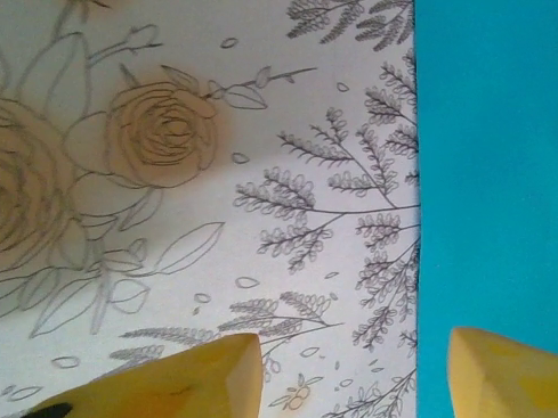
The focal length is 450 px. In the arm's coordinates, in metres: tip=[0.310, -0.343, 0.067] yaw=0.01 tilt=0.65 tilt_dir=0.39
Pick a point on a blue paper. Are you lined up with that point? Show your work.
Blue paper: pixel (544, 89)
Going straight down, the gripper lands at: (261, 276)
Error right in the image ≈ 0.131 m
Error up in the image ≈ 0.053 m
Image right, in the arm's axes = (cos(yaw), sin(yaw)) = (cos(0.01), sin(0.01)) = (1.000, 0.010)
Image up, in the arm's axes = (-sin(yaw), cos(yaw)) = (-0.010, 1.000)
Move = error right · image right + error up · image up = 0.131 · (1.000, 0.010) + 0.053 · (-0.010, 1.000) = (0.130, 0.054) m
Target = tip + move = (0.310, -0.343) + (0.130, 0.054) = (0.440, -0.289) m
Distance to move = √(0.130² + 0.054²) = 0.141 m
Lined up (within 0.02 m)? 0.141 ≥ 0.02, so no
